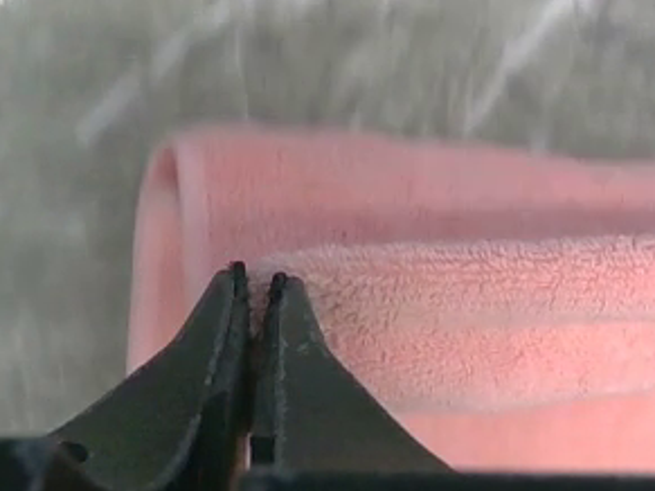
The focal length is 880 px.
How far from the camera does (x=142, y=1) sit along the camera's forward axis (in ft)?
0.810

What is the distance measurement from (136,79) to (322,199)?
6.4cm

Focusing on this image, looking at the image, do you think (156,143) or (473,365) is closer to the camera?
(473,365)

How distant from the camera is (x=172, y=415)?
0.287ft

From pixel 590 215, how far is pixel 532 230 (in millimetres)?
29

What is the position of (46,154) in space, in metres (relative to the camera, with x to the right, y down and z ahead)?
(-0.080, -0.026, 0.246)

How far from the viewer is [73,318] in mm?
260

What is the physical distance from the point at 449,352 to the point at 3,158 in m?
0.133

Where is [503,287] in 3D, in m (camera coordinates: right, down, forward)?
(0.040, 0.009, 0.205)

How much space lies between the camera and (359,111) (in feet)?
0.916

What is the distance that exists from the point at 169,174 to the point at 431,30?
0.097m

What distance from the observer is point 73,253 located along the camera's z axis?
0.255 m

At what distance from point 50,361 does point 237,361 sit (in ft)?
0.557

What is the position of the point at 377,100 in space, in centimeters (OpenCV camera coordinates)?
(1.6, -4.7, 28.1)

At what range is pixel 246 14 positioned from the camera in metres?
0.259

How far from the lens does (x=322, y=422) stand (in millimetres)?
87

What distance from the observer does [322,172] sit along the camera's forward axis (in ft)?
0.870

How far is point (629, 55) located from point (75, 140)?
19.5 cm

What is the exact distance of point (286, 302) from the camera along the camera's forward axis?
0.423 ft
